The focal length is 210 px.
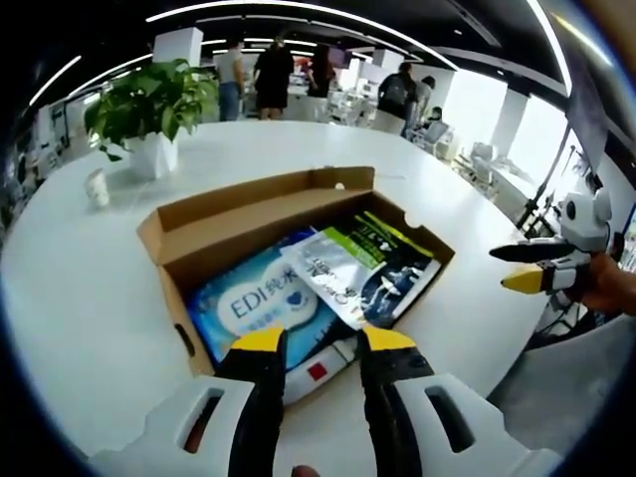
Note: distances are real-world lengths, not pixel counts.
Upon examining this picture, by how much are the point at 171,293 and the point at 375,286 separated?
18.7 cm

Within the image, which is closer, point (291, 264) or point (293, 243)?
point (291, 264)

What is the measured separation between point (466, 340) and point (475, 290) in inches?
4.54

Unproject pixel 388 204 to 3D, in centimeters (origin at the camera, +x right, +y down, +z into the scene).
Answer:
(10.0, -4.8, 28.4)

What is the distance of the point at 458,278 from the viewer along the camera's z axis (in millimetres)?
315

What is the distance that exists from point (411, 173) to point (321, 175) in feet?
1.374

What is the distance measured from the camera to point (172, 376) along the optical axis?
145 mm

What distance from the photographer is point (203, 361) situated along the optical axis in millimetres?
118

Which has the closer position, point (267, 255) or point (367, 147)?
point (267, 255)

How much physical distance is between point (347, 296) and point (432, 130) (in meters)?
3.314

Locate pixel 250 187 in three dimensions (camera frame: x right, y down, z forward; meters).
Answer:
(-0.114, -0.085, 0.335)

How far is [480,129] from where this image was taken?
3416 mm

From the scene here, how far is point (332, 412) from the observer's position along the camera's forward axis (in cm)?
15.6

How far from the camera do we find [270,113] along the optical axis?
238.3 centimetres

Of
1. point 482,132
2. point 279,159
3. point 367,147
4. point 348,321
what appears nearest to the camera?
point 348,321

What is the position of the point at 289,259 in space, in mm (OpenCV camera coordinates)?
(-28, 20, 199)

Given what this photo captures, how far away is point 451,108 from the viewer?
152.28 inches

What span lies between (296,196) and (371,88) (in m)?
4.135

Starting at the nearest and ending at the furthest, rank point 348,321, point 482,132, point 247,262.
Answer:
point 348,321, point 247,262, point 482,132

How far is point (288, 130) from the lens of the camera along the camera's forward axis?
0.791 m

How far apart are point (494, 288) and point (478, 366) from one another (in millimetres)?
192

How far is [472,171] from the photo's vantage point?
3.001 m

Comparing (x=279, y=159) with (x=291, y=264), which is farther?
(x=279, y=159)
